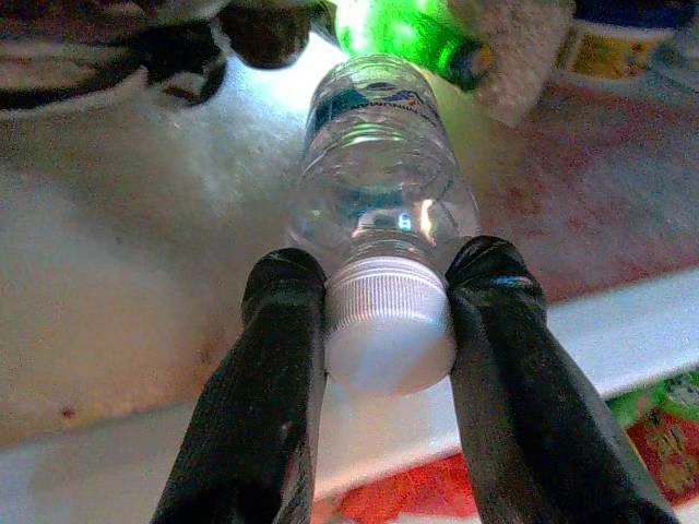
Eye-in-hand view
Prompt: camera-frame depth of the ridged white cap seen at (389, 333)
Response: roughly 3.3 inches

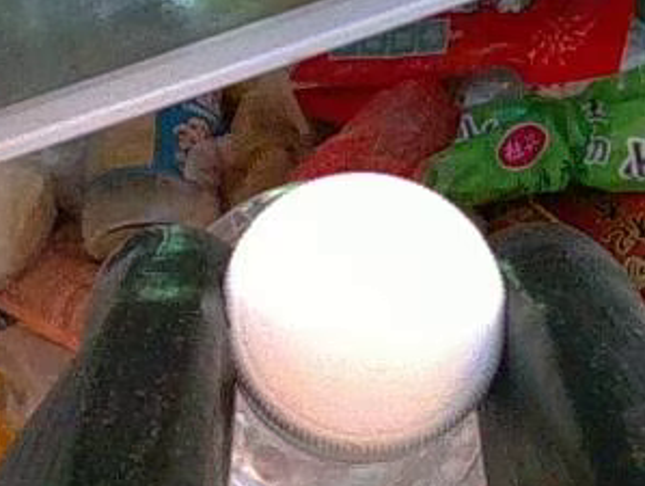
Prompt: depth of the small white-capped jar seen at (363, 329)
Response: roughly 3.2 inches

